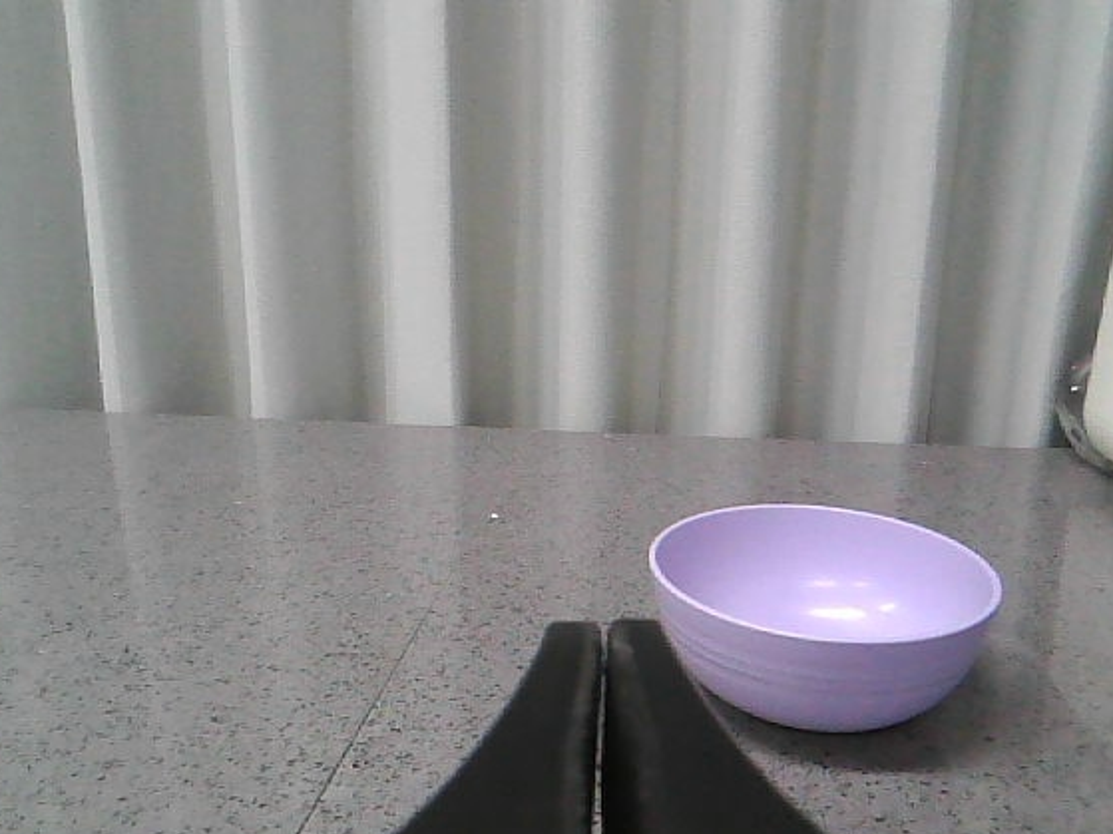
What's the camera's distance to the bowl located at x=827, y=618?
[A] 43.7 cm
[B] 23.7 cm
A
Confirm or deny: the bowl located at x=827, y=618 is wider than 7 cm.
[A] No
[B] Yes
B
